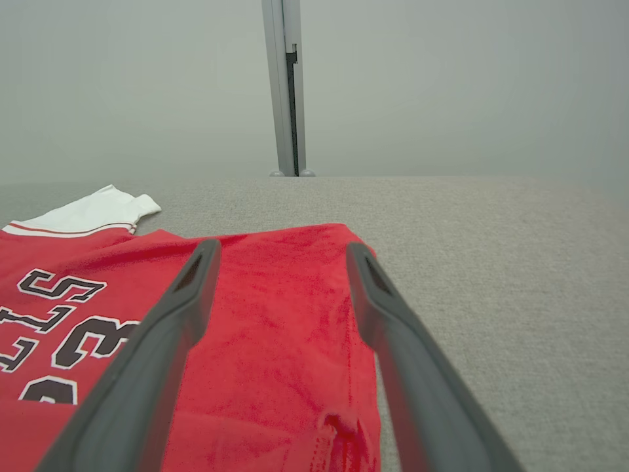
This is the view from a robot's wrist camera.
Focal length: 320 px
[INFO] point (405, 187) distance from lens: 402 millimetres
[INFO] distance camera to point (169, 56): 614 millimetres
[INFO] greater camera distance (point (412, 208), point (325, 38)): Point (325, 38)
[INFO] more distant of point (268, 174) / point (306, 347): Point (268, 174)
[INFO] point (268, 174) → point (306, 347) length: 588 millimetres
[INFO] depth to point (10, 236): 308 millimetres
